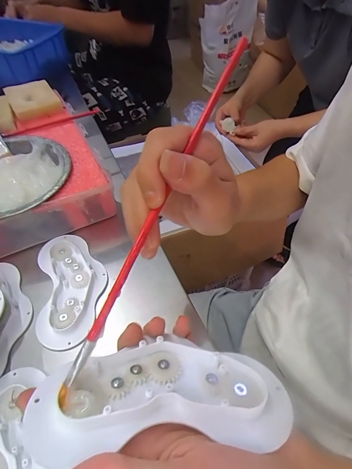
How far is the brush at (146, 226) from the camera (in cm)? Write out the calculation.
Edge pixels: (245, 37), (58, 406)
Real span across the view ≈ 25.3 cm
Span in pixels = √((245 - 58)² + (406 - 37)²) = 414 px
Focal length ≈ 270 px
Distance from the camera = focal length · real span / span in pixels = 270 · 25.3 / 414 = 16.5 cm
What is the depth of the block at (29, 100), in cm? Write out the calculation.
Edge pixels: (12, 109), (61, 99)
Real span across the view ≈ 8.5 cm
Span in pixels = √((61 - 12)² + (109 - 99)²) = 50 px
Distance from the camera = focal length · real span / span in pixels = 270 · 8.5 / 50 = 45.9 cm
